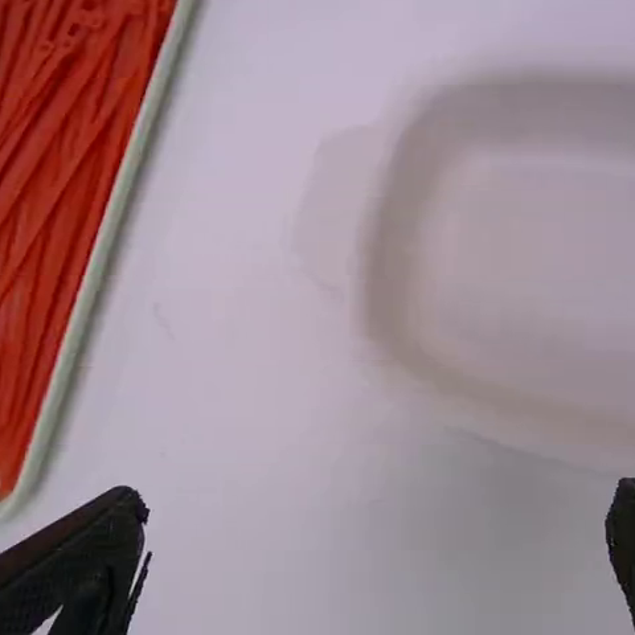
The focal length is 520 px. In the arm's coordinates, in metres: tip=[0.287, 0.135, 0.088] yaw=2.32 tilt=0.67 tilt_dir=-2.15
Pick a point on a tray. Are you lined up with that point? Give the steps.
Tray: pixel (97, 285)
Where the gripper would land, going straight down: (437, 465)
Error right in the image ≈ -0.162 m
Error up in the image ≈ 0.086 m
Image right, in the arm's axes = (cos(yaw), sin(yaw)) = (cos(2.32), sin(2.32)) = (-0.681, 0.732)
Image up, in the arm's axes = (-sin(yaw), cos(yaw)) = (-0.732, -0.681)
Move = error right * image right + error up * image up = -0.162 * (-0.681, 0.732) + 0.086 * (-0.732, -0.681) = (0.047, -0.177) m
Goal = tip + move = (0.287, 0.135) + (0.047, -0.177) = (0.334, -0.042) m
Length of the move = sqrt(0.047^2 + (-0.177)^2) = 0.183 m
Lined up (within 0.02 m)? 0.183 >= 0.02, so no
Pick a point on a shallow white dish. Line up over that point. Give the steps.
Shallow white dish: pixel (585, 293)
Where the gripper would land, going straight down: (437, 465)
Error right in the image ≈ 0.063 m
Error up in the image ≈ 0.070 m
Image right, in the arm's axes = (cos(yaw), sin(yaw)) = (cos(2.32), sin(2.32)) = (-0.681, 0.732)
Image up, in the arm's axes = (-sin(yaw), cos(yaw)) = (-0.732, -0.681)
Move = error right * image right + error up * image up = 0.063 * (-0.681, 0.732) + 0.070 * (-0.732, -0.681) = (-0.094, -0.002) m
Goal = tip + move = (0.287, 0.135) + (-0.094, -0.002) = (0.193, 0.133) m
Length of the move = sqrt((-0.094)^2 + (-0.002)^2) = 0.094 m
Lined up to begin with (within 0.02 m)? 0.094 >= 0.02, so no
